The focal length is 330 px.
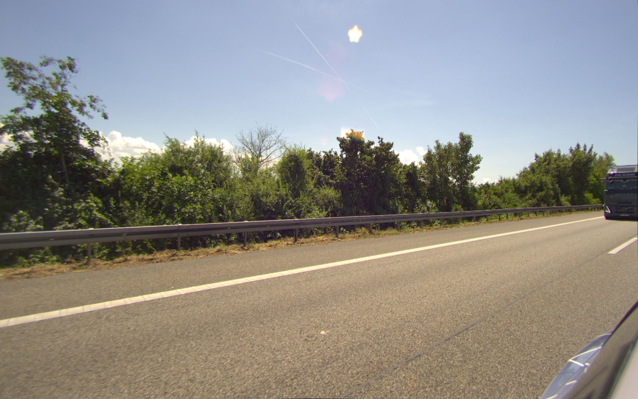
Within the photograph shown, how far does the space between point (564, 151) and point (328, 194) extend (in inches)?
1804

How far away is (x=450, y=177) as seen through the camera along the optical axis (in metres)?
24.3

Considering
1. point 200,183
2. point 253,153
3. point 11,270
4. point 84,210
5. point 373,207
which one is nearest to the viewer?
point 11,270

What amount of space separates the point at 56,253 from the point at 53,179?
2.13 metres

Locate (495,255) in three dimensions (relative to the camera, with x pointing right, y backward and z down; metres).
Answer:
(4.54, -8.27, 1.44)

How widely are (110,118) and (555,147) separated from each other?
5568 centimetres

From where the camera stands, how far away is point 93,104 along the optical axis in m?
10.5

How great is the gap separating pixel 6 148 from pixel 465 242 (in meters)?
13.9

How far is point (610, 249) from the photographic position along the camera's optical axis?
364 inches

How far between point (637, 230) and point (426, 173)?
12.5m

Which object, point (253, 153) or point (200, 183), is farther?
point (253, 153)

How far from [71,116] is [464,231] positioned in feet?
48.6

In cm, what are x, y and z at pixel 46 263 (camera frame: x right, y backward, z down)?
(-588, -724, 143)

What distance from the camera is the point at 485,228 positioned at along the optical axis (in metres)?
15.4

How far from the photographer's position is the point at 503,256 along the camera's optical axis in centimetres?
811

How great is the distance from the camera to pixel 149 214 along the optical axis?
34.3 feet

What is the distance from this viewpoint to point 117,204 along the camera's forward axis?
395 inches

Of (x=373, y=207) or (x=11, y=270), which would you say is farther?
(x=373, y=207)

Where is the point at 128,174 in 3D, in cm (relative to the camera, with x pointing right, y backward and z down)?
(-595, -1052, -65)

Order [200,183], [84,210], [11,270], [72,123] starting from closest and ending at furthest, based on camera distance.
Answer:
1. [11,270]
2. [84,210]
3. [72,123]
4. [200,183]

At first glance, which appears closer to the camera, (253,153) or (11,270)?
(11,270)

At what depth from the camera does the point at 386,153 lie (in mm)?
19495

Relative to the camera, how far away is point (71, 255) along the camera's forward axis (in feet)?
29.4
